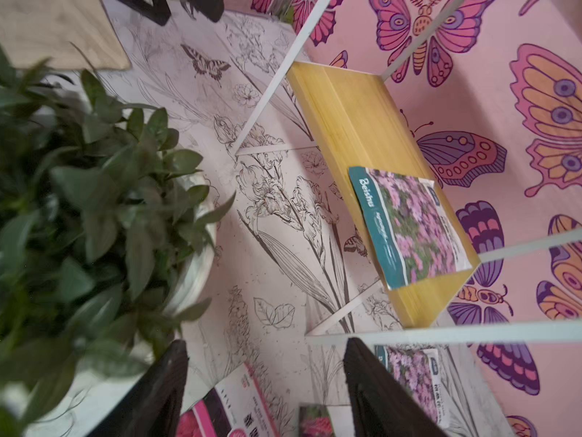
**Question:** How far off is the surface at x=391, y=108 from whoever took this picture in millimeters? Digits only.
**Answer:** 370

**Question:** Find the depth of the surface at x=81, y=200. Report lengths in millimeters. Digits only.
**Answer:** 77

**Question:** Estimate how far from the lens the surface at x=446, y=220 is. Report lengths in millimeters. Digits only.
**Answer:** 325

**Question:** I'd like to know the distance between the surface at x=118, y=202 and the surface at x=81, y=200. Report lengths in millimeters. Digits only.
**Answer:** 21

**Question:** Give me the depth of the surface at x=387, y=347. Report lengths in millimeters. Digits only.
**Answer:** 428

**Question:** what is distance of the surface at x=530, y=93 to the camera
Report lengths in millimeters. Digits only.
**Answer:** 430

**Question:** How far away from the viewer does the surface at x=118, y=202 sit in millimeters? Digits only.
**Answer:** 98

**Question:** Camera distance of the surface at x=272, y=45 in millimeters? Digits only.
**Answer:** 551

